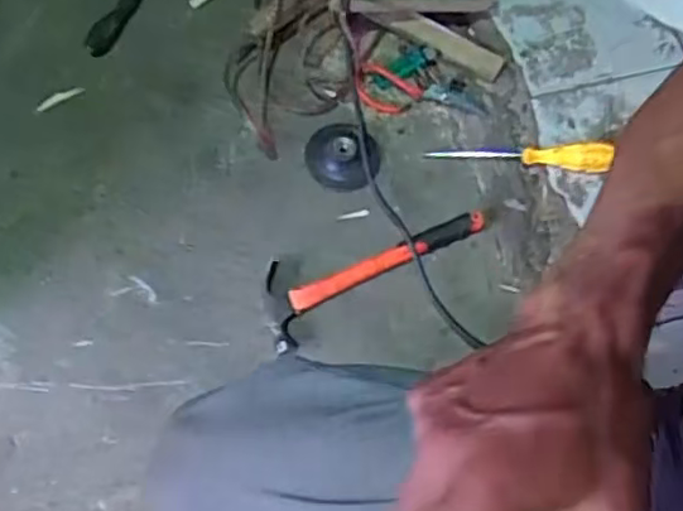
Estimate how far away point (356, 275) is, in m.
0.787
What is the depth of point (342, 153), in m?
0.809
